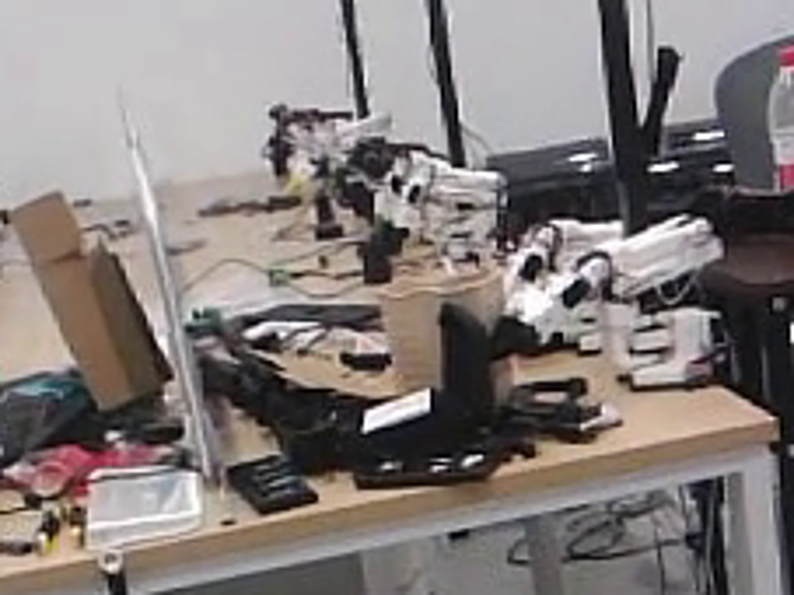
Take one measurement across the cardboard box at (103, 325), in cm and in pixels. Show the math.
Actual size ≈ 27.5 cm
Edge pixels: (41, 200), (140, 398)
Size in the image = √((140 − 41)² + (398 − 200)²) = 221 px
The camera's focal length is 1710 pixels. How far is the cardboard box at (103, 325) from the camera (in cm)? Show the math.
Distance from the camera = focal length × actual size ÷ size in the image = 1710 × 27.5 ÷ 221 = 212.8 cm
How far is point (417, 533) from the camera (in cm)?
179.4
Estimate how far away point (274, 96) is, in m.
4.223
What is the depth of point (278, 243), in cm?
346.1
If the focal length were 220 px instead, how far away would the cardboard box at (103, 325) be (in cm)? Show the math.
Distance from the camera = focal length × actual size ÷ size in the image = 220 × 27.5 ÷ 221 = 27.4 cm
